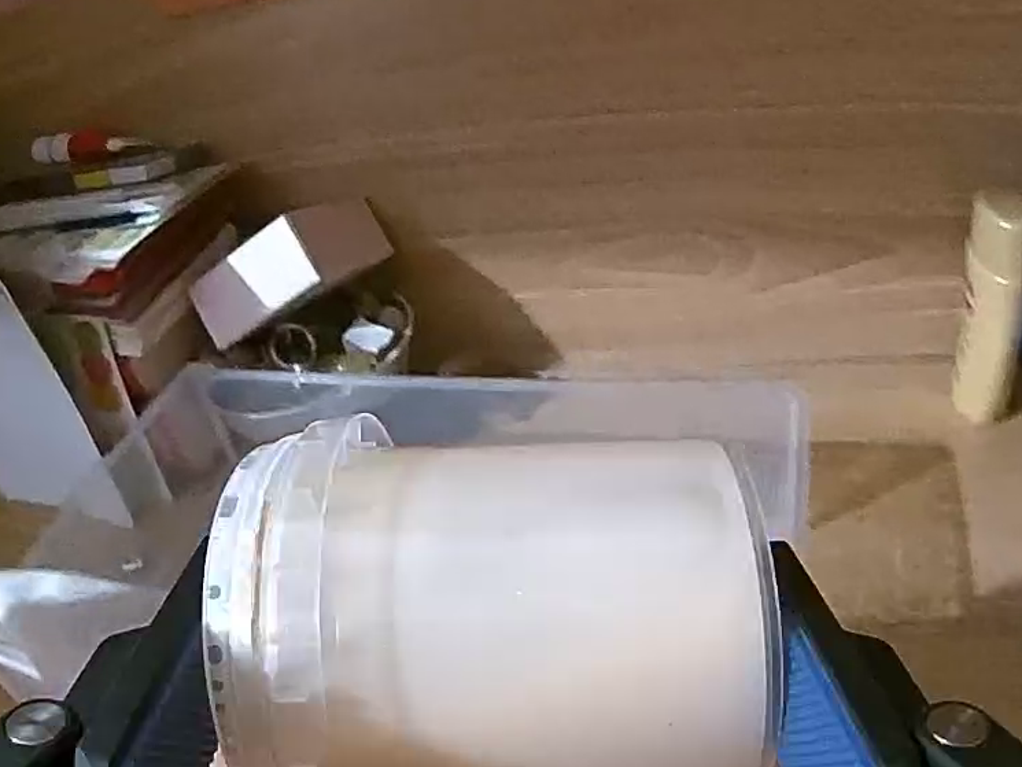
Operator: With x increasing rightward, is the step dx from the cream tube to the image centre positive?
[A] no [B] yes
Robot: [A]
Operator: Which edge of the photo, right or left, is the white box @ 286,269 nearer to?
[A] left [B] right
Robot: [A]
